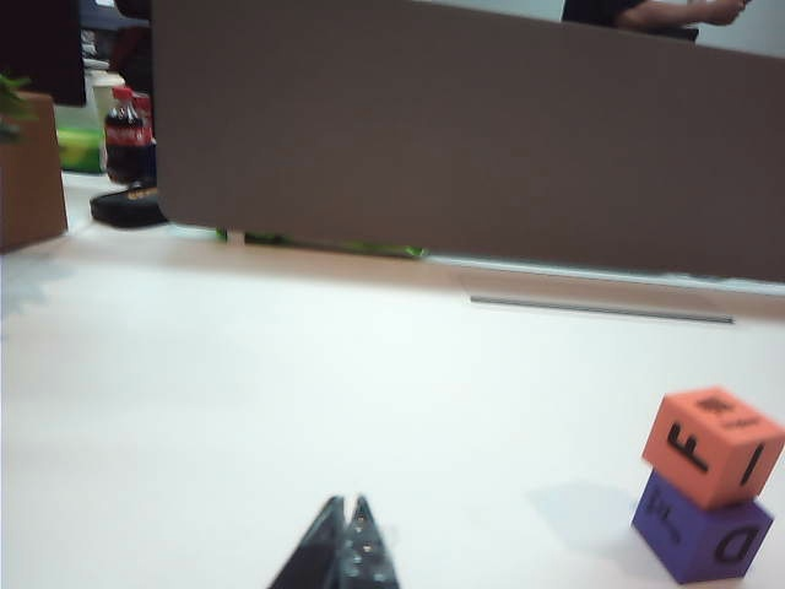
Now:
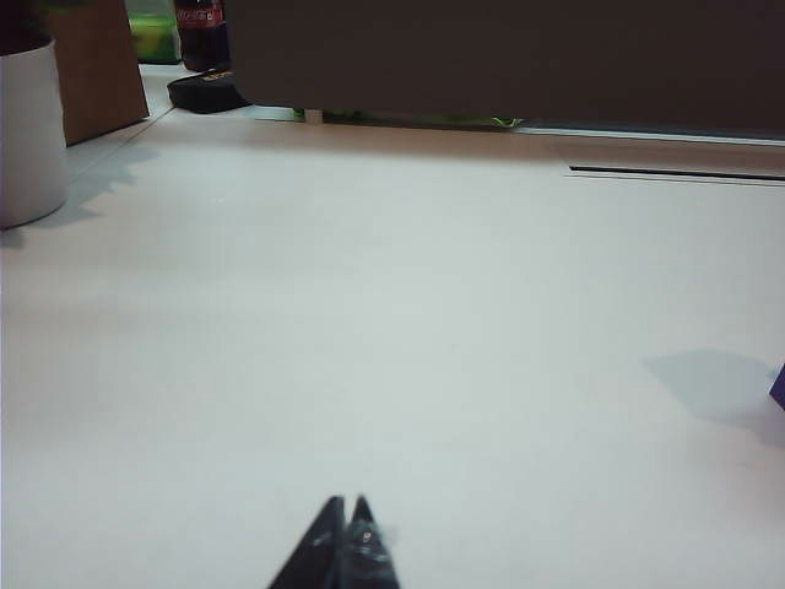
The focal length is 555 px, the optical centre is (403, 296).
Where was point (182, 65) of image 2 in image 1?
[106, 177]
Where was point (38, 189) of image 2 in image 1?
out of view
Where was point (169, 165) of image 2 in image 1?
[85, 283]
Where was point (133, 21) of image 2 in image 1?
[61, 133]
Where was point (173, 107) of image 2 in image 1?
[94, 222]
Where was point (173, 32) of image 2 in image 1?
[100, 146]
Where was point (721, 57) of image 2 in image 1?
[595, 209]
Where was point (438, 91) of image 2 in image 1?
[354, 223]
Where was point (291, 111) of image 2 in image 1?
[214, 232]
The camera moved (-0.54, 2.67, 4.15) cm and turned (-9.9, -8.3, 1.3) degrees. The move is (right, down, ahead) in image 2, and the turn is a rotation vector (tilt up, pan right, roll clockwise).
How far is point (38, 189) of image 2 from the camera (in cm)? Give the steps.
Match in image 1: out of view, so can't triangulate
Depth by eye ≈ 47.7 cm
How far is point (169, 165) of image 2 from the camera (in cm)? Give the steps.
Match in image 1: (85, 283)
Lens distortion: small
With the camera's turn undone = (85, 283) rotated by (9.9, 8.3, -1.3) degrees = (179, 196)
Disparity in y = 196 - 165 = 31 px
Pixels from centre = 196 - 296 = -100 px
Depth = (focal length * move down - pixels from centre * move ahead) / disparity = (555 * 2.67 - (-100) * 4.15) / 31 = (1481.85 - (-415)) / 31 = 1896.85 / 31 = 61.2 cm
